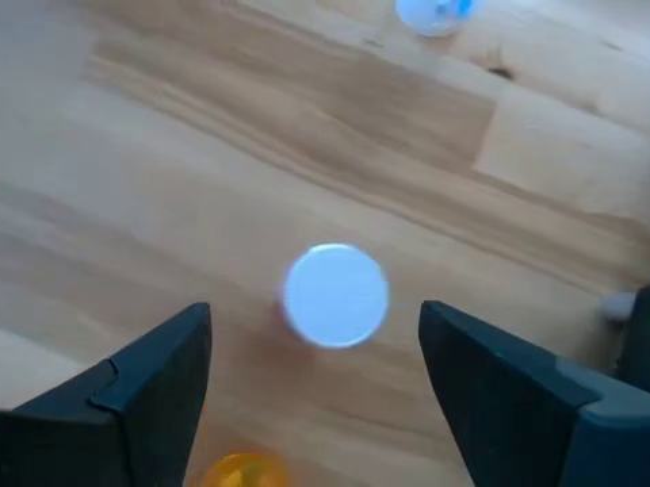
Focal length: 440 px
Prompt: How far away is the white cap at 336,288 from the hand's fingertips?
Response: Approx. 0.8cm.

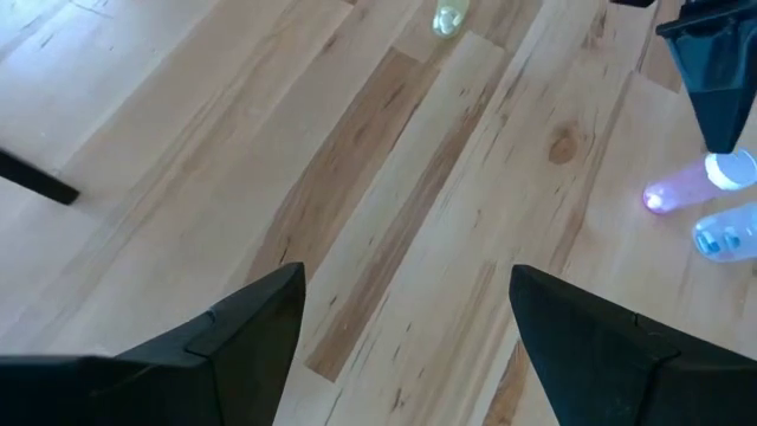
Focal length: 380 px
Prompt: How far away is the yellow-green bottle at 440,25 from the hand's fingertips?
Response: Approx. 25.9cm.

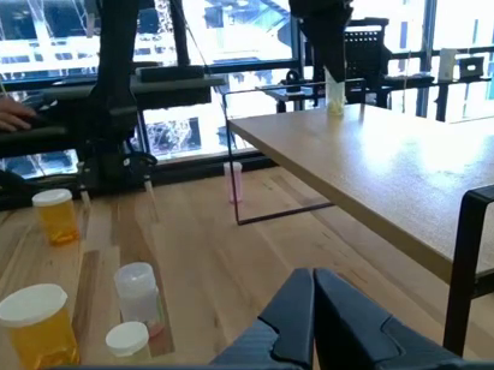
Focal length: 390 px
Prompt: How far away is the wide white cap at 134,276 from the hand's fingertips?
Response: Approx. 25.5cm.

